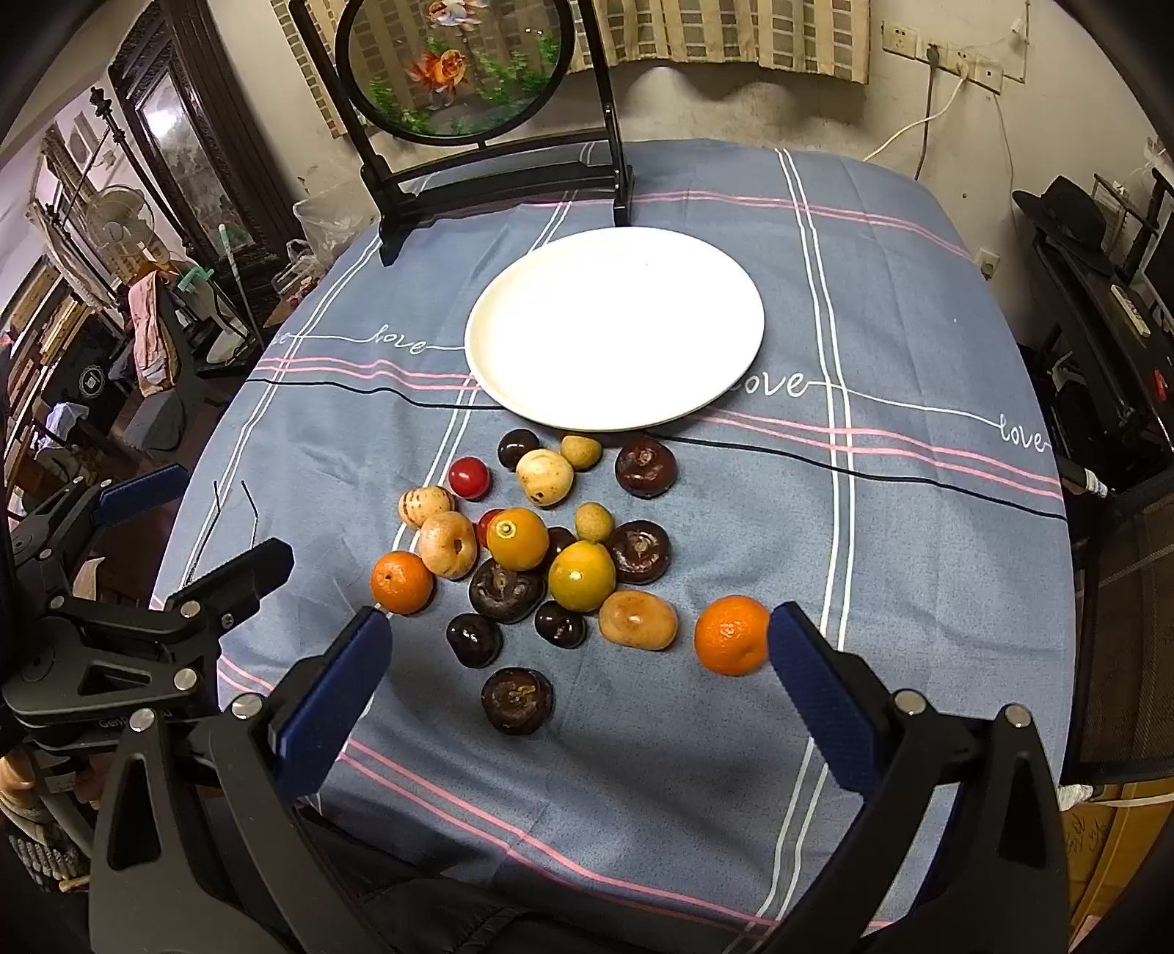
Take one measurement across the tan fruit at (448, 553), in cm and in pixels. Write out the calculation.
Physical size ≈ 4.5 cm
Edges: (448, 511), (448, 578)
Apparent size = 578 − 511 = 67 px
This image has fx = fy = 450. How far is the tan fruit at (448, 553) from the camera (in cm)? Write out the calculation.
Depth = focal length × physical size ÷ apparent size = 450 × 4.5 ÷ 67 = 30.2 cm
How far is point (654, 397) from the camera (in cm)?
34.3
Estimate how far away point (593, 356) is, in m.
0.38
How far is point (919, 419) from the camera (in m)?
0.28
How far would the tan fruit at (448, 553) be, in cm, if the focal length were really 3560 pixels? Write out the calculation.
Depth = focal length × physical size ÷ apparent size = 3560 × 4.5 ÷ 67 = 239.1 cm
